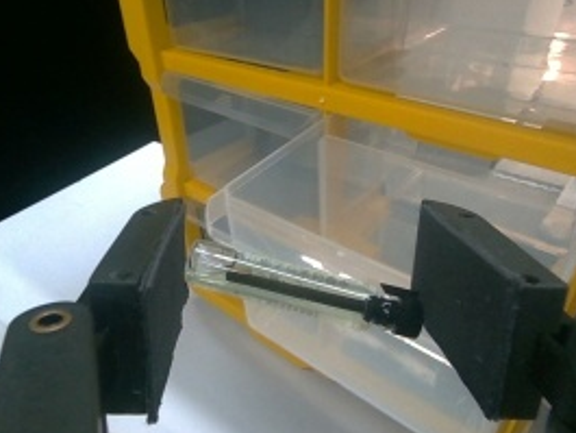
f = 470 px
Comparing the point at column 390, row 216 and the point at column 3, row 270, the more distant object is the point at column 3, row 270.
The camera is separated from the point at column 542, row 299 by 7.1 cm.
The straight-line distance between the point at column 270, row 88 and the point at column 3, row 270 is 35.7 cm.
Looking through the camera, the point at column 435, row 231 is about 9.2 cm away.
